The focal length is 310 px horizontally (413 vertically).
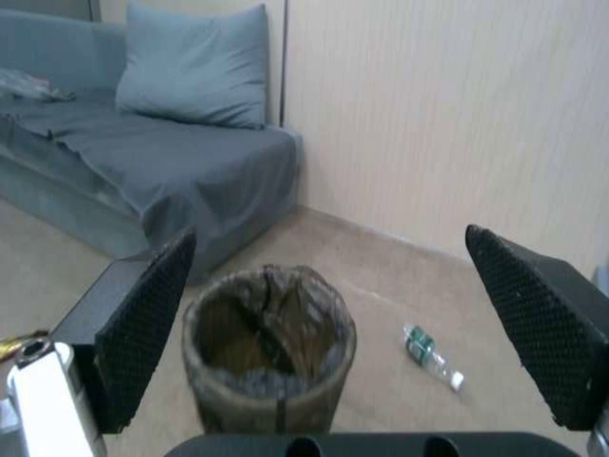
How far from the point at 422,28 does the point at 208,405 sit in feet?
4.03

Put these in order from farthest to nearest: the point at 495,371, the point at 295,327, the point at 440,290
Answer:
1. the point at 440,290
2. the point at 495,371
3. the point at 295,327

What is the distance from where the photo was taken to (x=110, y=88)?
72.01 inches

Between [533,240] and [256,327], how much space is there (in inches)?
45.48

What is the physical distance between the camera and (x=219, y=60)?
1424mm

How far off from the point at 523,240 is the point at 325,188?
33.49 inches

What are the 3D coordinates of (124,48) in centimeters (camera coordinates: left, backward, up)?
(101.9, -171.7, 75.4)

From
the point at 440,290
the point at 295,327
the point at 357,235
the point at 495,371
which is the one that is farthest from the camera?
the point at 357,235

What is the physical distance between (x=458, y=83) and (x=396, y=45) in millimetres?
268

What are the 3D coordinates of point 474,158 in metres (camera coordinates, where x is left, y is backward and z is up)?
(-0.661, -1.218, 0.206)

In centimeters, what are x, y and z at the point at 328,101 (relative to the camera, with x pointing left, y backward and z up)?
(-10.1, -143.2, 43.9)

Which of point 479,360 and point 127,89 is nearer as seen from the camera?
point 479,360

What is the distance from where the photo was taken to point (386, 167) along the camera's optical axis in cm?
138.7

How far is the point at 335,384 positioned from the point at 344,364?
0.03 meters

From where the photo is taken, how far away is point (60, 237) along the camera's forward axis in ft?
3.84

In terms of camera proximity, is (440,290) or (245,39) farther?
(245,39)

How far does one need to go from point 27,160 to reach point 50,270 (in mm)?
340

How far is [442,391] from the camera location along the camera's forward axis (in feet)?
2.56

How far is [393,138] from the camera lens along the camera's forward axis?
52.71 inches

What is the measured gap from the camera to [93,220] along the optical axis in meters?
1.08

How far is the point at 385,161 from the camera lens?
54.44 inches

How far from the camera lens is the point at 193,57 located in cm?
142.2
